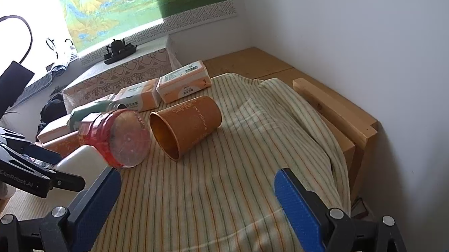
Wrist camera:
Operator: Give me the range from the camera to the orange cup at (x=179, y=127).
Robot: About 253 millimeters.
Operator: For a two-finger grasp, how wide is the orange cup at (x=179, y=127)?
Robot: Roughly 58 millimeters.
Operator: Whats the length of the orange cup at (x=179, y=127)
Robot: Looks like 104 millimeters.
